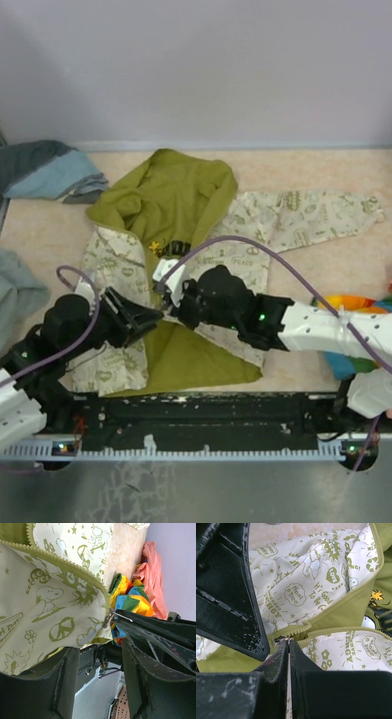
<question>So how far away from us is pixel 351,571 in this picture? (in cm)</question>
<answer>~30.5 cm</answer>
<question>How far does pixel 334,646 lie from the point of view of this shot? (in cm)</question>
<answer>~28.5 cm</answer>
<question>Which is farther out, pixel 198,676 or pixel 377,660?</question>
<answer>pixel 377,660</answer>
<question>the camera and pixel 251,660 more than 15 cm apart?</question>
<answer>yep</answer>
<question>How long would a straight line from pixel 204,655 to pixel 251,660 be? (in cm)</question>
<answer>~8.0 cm</answer>
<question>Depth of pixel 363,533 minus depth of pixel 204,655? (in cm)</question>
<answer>~5.5 cm</answer>
